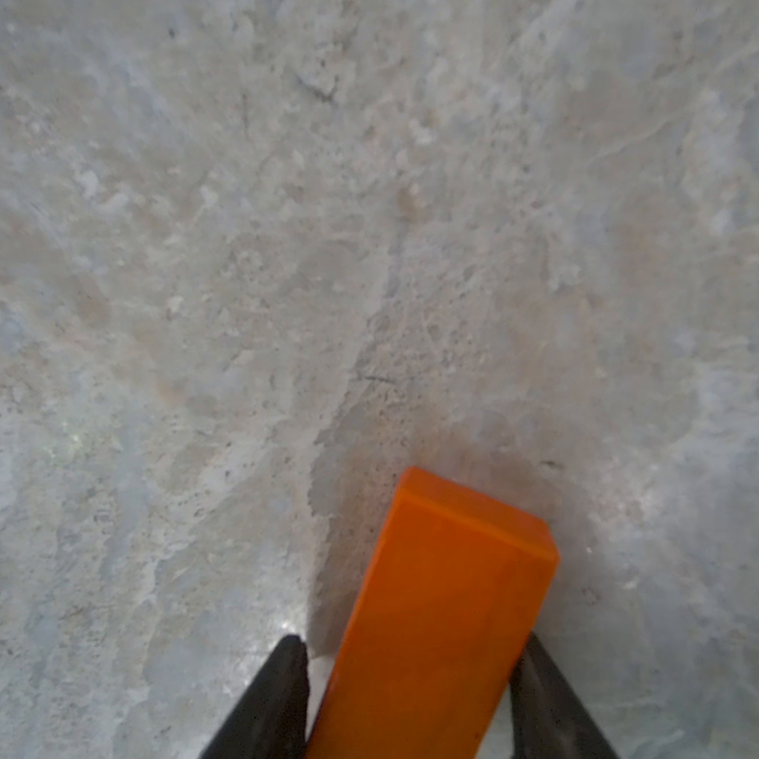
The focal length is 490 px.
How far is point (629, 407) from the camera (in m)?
0.09
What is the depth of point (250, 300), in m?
0.10
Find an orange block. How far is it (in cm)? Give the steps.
Position in the image: (463, 565)
Endpoints: (349, 622), (507, 679)
Size in pixels = √((507 − 349)² + (679 − 622)²) = 168 px
Actual size ≈ 2.8 cm
Depth = focal length × actual size / size in pixels = 490 × 2.8 / 168 = 8.2 cm
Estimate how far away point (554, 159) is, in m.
0.09
